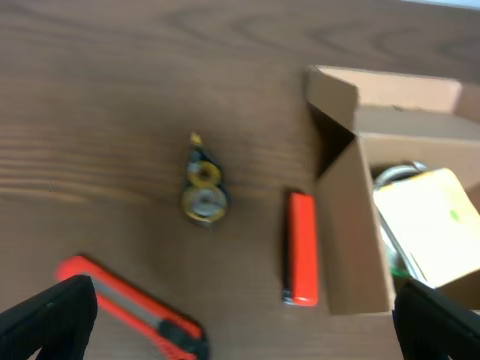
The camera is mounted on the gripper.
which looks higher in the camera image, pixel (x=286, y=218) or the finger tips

pixel (x=286, y=218)

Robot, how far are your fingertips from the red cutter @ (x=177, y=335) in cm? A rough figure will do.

20

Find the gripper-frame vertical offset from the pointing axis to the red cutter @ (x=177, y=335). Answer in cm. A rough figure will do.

down: 15

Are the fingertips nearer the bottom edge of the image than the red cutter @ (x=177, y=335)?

no

